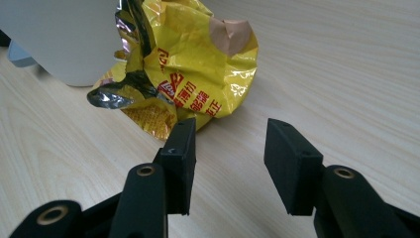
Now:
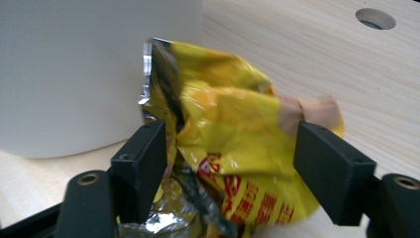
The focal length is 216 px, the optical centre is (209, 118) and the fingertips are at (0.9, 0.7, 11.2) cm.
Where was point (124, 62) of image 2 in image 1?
out of view
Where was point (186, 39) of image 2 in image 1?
out of view
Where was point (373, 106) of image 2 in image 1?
[346, 37]
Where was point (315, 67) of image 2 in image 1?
[297, 14]
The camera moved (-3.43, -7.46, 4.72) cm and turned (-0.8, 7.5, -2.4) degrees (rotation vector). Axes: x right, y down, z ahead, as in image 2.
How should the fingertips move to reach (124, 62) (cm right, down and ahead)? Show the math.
Match in image 1: out of view, so can't triangulate
Depth: about 12.6 cm
Right of the camera = (x - centre x) * depth / focal length = (124 - 209) * 12.6 / 216 = -5.0 cm
Down from the camera = (y - centre y) * depth / focal length = (62 - 118) * 12.6 / 216 = -3.3 cm
From the fingertips = (right, down, depth) - fingertips = (-5.0, -3.3, 12.6) - (0.9, 0.7, 11.2) = (-5.9, -4.0, 1.4) cm
Would closing now pinch that exact spot? no
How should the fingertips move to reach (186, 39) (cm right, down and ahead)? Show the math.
Match in image 1: out of view, so can't triangulate
Depth: about 14.5 cm
Right of the camera = (x - centre x) * depth / focal length = (186 - 209) * 14.5 / 216 = -1.5 cm
Down from the camera = (y - centre y) * depth / focal length = (39 - 118) * 14.5 / 216 = -5.3 cm
From the fingertips = (right, down, depth) - fingertips = (-1.5, -5.3, 14.5) - (0.9, 0.7, 11.2) = (-2.4, -6.0, 3.3) cm
Would closing now pinch that exact spot? no
